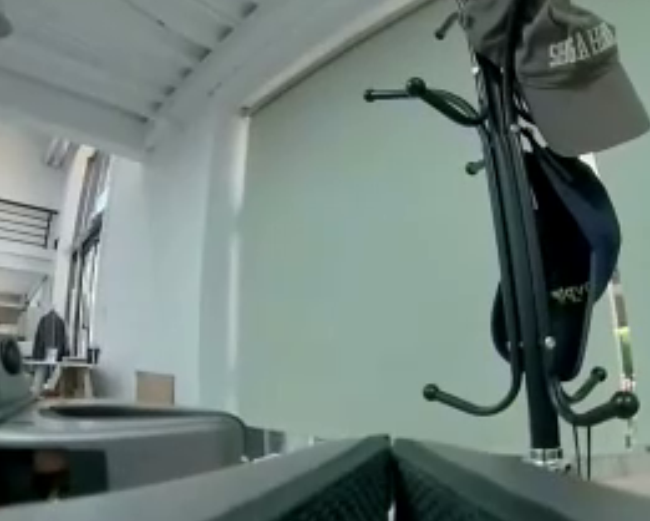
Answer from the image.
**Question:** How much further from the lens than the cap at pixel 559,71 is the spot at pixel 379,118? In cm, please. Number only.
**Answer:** 120

